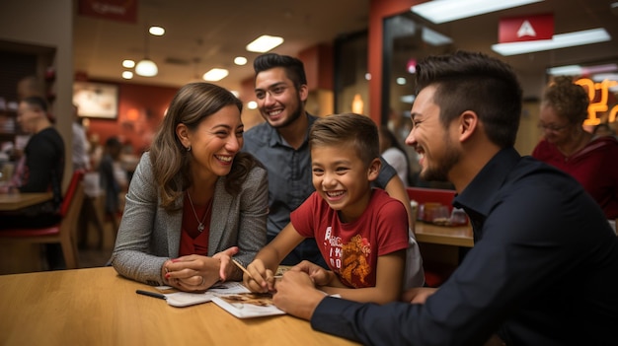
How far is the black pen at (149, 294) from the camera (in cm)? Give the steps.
Edge pixels: (135, 291), (166, 297)
True size across the view ≈ 8.9 cm
Size in the image = √((166 − 135)² + (297 − 291)²) = 32 px
Focal length ≈ 460 px
Distance = focal length × true size / size in the image = 460 × 8.9 / 32 = 127.9 cm
